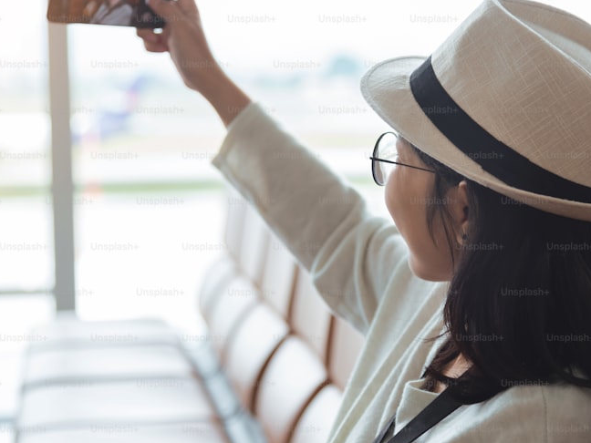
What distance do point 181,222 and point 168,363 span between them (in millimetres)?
5561

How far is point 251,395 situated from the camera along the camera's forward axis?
238 centimetres

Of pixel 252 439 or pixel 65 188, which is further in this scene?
pixel 65 188

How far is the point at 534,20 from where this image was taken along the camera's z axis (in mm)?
1038

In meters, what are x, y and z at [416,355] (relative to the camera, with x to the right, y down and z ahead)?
(0.15, 0.17, 1.15)

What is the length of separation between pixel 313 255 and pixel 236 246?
172 cm

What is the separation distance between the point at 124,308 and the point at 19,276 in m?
0.97

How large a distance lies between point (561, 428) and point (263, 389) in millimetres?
1478

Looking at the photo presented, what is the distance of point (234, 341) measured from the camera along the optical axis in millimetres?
2725

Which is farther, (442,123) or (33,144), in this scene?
(33,144)

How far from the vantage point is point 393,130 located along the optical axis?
115cm

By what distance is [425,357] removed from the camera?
3.77 feet

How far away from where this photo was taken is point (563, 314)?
0.96 m

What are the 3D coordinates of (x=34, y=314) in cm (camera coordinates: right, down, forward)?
(-139, 50, 486)

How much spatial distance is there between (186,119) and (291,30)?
226 cm

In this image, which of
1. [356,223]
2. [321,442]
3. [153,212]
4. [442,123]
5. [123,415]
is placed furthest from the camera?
[153,212]

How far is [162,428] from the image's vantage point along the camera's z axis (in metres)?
2.31

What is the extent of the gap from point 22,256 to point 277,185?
5200 millimetres

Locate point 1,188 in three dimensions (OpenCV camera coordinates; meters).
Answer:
(-2.74, -0.31, 8.51)

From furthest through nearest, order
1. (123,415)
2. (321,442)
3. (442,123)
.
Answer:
(123,415) → (321,442) → (442,123)

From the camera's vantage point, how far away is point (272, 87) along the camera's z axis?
1118cm

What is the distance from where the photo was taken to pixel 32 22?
3.76m

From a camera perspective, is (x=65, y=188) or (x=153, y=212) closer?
(x=65, y=188)
